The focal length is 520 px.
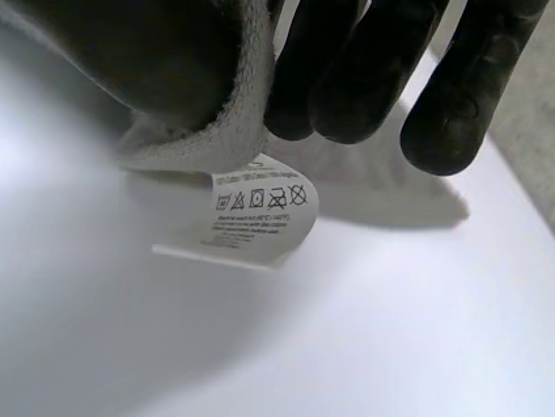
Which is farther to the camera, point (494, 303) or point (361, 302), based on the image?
point (494, 303)

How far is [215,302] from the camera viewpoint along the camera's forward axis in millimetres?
202

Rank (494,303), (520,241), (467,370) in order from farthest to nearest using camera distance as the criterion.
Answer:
(520,241) → (494,303) → (467,370)

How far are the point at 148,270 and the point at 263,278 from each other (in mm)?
55

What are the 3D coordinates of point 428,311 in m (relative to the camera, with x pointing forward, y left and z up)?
(0.296, -0.086, -0.058)

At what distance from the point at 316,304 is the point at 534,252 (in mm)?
310

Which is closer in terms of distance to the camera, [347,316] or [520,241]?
[347,316]

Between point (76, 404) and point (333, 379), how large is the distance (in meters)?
0.109

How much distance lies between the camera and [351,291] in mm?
260

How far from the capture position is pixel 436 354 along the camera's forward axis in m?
0.281

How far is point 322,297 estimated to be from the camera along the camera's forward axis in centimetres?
24.4

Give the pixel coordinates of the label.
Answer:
(258, 209)

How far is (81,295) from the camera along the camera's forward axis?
0.170 m

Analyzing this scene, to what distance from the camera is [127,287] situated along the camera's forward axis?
0.181 metres

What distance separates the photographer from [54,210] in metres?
0.176

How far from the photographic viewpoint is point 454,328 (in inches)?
12.06

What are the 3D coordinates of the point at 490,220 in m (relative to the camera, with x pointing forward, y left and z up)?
(0.430, -0.177, -0.010)

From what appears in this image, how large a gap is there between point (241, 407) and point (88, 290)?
68 millimetres
